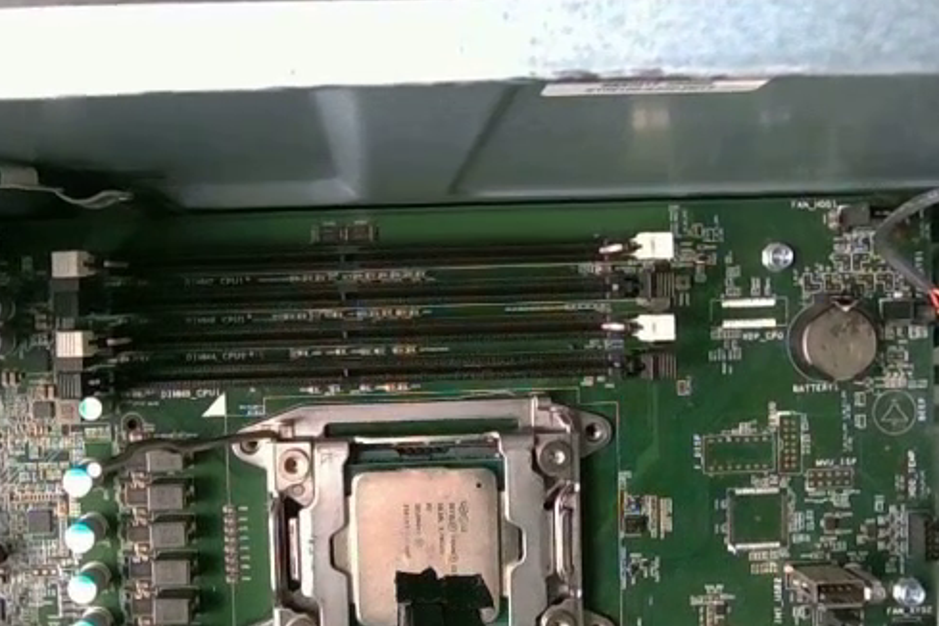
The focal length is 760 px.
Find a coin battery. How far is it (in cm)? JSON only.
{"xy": [834, 342], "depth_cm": 20.2}
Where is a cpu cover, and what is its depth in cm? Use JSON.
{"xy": [323, 525], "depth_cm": 20.0}
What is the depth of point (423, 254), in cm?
20.5
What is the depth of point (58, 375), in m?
0.191
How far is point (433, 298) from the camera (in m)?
0.205
